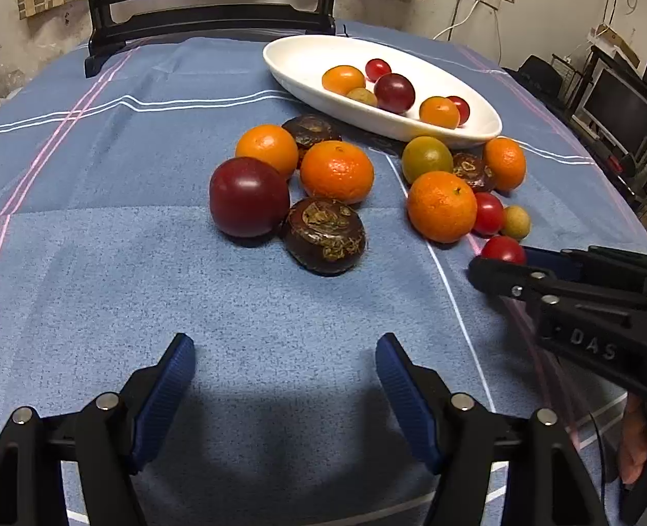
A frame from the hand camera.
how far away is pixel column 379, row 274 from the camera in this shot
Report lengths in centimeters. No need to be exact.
16 centimeters

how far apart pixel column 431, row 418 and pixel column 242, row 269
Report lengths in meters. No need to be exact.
0.11 meters

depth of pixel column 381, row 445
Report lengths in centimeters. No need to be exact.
11 centimeters

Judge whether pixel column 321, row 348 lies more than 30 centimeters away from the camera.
nope

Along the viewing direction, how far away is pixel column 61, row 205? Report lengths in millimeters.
149 millimeters

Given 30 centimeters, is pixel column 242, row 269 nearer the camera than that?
yep

